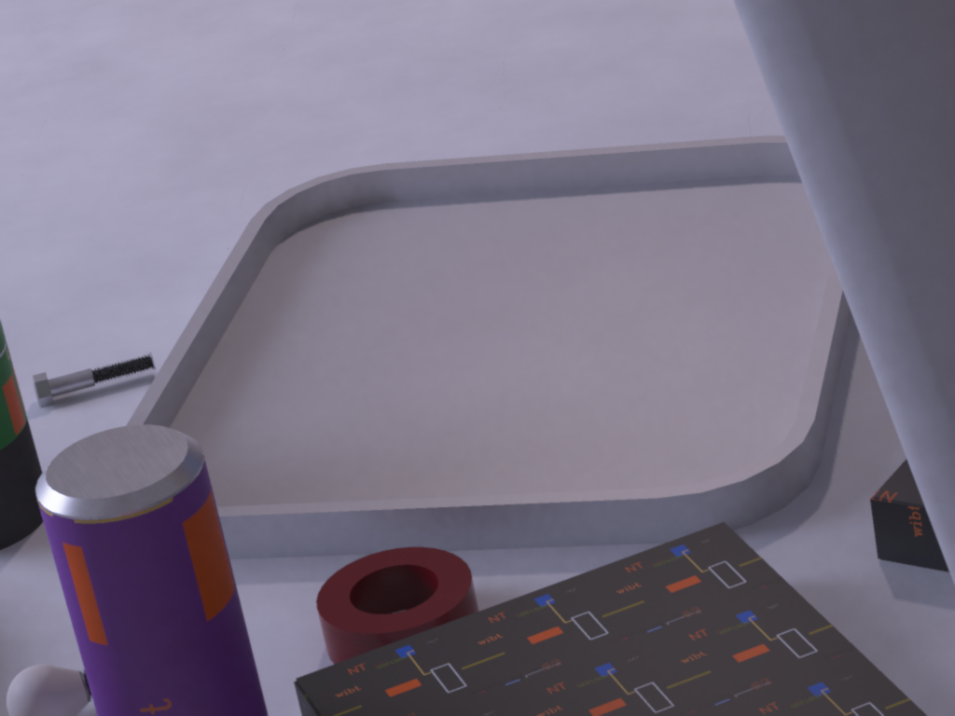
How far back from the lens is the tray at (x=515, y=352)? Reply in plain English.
Measured from the camera, the tray at (x=515, y=352) is 123.9 cm away.
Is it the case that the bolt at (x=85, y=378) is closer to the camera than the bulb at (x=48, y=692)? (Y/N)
N
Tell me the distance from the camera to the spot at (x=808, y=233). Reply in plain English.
The spot at (x=808, y=233) appears at a camera distance of 129.1 cm.
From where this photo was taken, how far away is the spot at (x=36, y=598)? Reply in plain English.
Seen from the camera, the spot at (x=36, y=598) lies at a depth of 113.5 cm.
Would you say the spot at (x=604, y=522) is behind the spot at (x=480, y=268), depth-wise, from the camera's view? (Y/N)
N
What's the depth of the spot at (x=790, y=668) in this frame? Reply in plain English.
Along the camera's viewing axis, the spot at (x=790, y=668) is 96.4 cm out.
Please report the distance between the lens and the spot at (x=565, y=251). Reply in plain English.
The spot at (x=565, y=251) is at a depth of 131.7 cm.
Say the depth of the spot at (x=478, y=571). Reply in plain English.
The depth of the spot at (x=478, y=571) is 109.8 cm.
